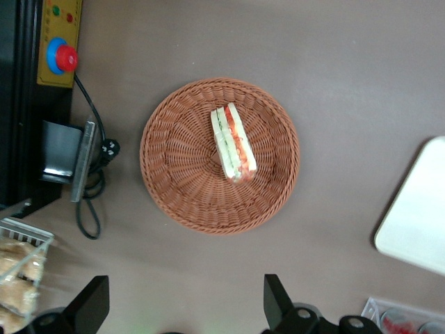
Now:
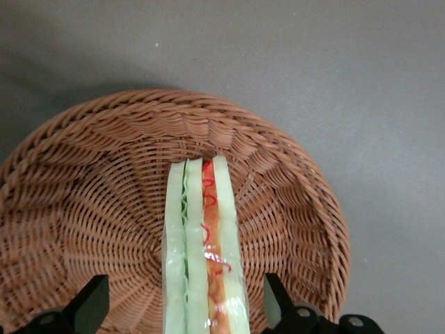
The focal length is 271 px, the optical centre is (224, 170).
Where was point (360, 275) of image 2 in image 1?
[316, 153]
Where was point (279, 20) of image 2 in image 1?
[244, 39]
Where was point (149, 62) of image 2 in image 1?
[191, 71]
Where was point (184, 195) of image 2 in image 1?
[219, 121]
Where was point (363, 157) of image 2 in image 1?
[299, 91]
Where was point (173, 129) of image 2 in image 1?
[208, 97]
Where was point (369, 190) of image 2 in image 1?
[307, 106]
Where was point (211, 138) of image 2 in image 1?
[225, 97]
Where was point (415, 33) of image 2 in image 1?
[306, 28]
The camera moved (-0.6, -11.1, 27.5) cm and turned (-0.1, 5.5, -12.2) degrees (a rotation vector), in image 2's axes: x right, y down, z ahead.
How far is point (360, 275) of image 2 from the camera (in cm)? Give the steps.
Match in image 1: (316, 153)
Lens distortion: small
Without the rotation = (316, 153) rotated by (0.1, -5.5, 12.2) degrees = (290, 170)
Disparity in y = 170 − 275 = -105 px
Pixels from centre = 170 − 170 = 0 px
Depth = (focal length × move down − pixels from centre × move ahead) / disparity = (271 × (-11.1) − 0 × 27.5) / (-105) = (-3008.1 − 0) / (-105) = -3008.1 / (-105) = 28.6 cm
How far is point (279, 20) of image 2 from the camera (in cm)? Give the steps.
Match in image 1: (244, 39)
Lens distortion: small
Without the rotation = (244, 39) rotated by (0.1, -5.5, 12.2) degrees = (245, 44)
Disparity in x = 245 − 279 = -34 px
Pixels from centre = 245 − 224 = 21 px
Depth = (focal length × move right − pixels from centre × move ahead) / disparity = (271 × (-0.6) − 21 × 27.5) / (-34) = (-162.6 − 577.5) / (-34) = -740.1 / (-34) = 21.8 cm
